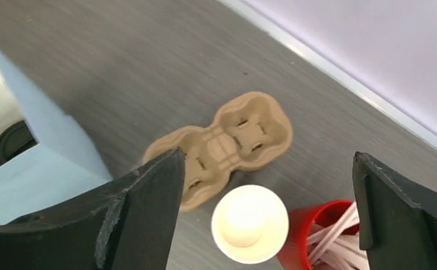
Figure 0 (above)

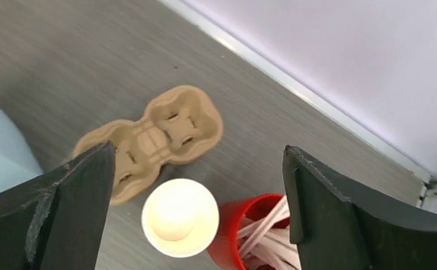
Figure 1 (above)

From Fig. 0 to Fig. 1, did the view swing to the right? Yes.
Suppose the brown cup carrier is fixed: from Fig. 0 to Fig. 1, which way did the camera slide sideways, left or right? Right.
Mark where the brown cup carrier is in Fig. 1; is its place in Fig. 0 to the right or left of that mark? Right.
